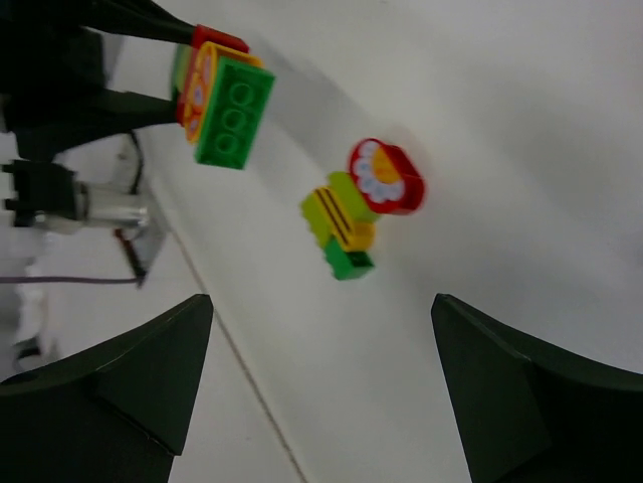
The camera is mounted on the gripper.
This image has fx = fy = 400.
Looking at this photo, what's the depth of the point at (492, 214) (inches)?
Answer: 10.8 in
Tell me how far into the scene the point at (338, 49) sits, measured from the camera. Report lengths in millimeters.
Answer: 363 mm
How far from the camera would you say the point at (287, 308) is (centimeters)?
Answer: 40.6 cm
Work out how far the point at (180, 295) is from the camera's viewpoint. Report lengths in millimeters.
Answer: 528 mm
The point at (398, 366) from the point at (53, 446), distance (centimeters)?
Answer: 28.8 cm
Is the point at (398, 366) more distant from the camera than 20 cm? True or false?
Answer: true
